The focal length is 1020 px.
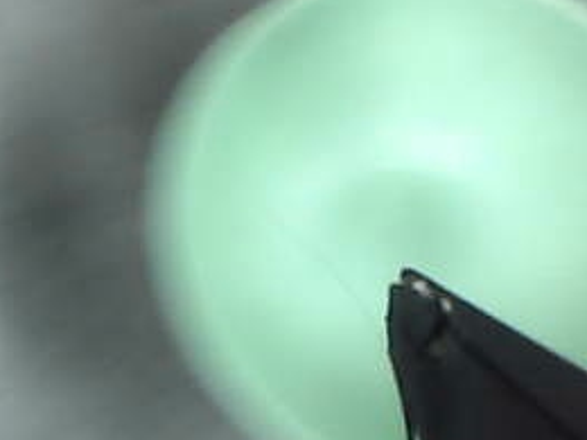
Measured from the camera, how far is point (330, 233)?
1.154ft

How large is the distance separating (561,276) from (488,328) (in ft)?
0.720

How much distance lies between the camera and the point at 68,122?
36.7 cm

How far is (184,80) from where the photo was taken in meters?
0.371

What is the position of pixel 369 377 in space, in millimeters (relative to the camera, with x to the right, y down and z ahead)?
(22, 47, 327)

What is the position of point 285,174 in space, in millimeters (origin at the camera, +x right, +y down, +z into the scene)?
(-3, -15, 348)

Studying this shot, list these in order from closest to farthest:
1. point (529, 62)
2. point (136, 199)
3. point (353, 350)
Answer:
point (529, 62)
point (353, 350)
point (136, 199)

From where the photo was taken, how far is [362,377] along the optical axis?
1.073ft

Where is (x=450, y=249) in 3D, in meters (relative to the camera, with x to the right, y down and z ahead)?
(0.050, 0.009, 0.350)

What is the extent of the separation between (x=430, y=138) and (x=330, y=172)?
0.113ft

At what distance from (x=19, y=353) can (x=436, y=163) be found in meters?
0.155

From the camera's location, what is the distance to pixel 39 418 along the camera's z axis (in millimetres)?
344

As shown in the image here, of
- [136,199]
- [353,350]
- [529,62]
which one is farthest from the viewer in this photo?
[136,199]

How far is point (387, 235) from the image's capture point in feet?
1.156

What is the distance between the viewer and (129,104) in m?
0.369

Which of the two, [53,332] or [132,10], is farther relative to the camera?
[132,10]

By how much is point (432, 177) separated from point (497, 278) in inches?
1.51

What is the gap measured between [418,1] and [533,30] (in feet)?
0.109

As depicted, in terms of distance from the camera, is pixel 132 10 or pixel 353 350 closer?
pixel 353 350

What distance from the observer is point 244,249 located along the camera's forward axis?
1.107 ft

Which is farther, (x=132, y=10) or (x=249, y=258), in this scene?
(x=132, y=10)

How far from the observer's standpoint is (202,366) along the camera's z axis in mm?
349

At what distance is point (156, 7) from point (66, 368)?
0.136m
